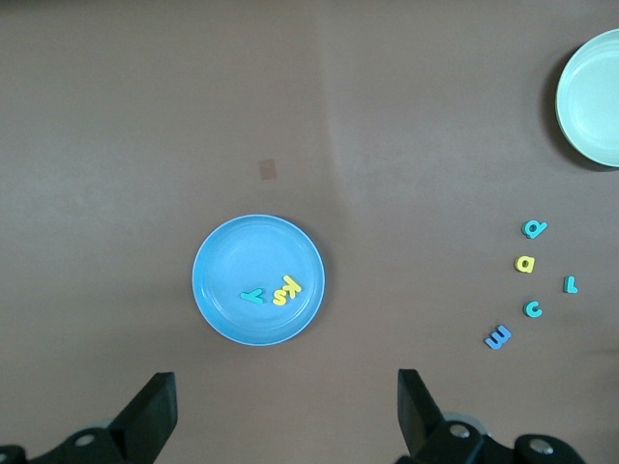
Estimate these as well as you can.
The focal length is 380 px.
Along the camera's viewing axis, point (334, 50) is 557 mm out.
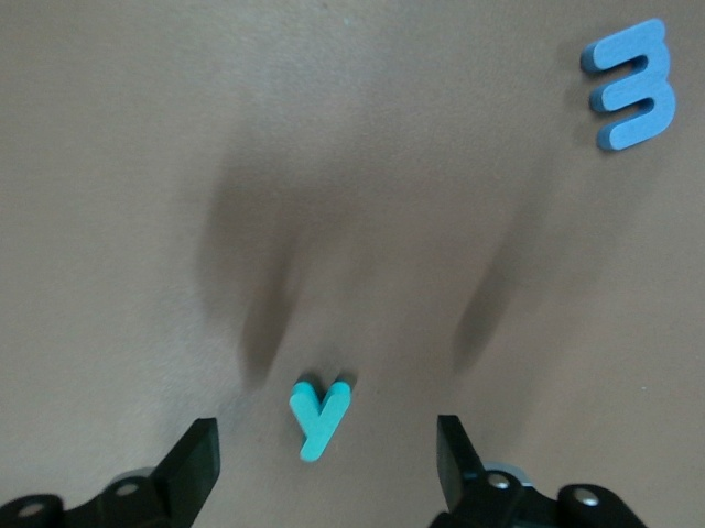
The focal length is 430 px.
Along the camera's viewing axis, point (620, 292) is 168 mm out.
